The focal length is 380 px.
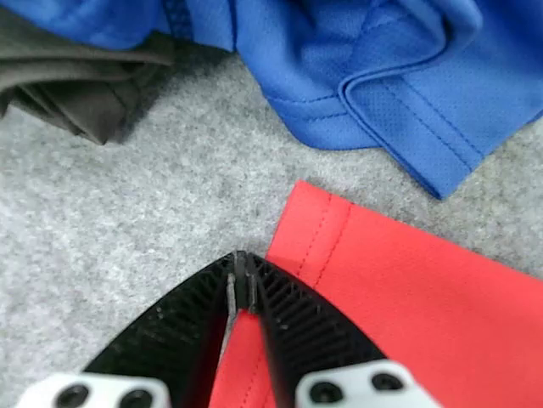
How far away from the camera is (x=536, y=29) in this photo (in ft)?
0.34

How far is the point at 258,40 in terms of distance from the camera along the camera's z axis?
0.10 m

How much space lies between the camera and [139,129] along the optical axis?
12.1 centimetres

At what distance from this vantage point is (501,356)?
0.12 meters

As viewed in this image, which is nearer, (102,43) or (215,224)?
(102,43)

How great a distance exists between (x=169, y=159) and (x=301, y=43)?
5.3 cm

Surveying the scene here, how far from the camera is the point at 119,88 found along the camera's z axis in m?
0.10

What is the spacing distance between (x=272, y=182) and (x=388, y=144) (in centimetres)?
3.8

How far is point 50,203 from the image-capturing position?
123 millimetres

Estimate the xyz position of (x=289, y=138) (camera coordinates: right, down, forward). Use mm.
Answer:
(9, -19, 123)

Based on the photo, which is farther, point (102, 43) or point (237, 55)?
point (237, 55)

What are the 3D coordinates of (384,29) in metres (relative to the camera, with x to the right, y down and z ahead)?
(0.032, -0.044, 0.101)

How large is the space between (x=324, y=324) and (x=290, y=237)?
0.120ft

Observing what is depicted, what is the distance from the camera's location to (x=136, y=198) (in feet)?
0.41

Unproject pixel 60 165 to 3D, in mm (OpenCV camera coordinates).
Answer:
(-63, -11, 122)

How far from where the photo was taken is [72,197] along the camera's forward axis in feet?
0.40

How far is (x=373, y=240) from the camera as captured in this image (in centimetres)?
12.2

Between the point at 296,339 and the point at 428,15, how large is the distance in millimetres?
74

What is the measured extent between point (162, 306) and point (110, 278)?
0.04 meters

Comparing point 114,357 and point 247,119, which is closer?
point 114,357
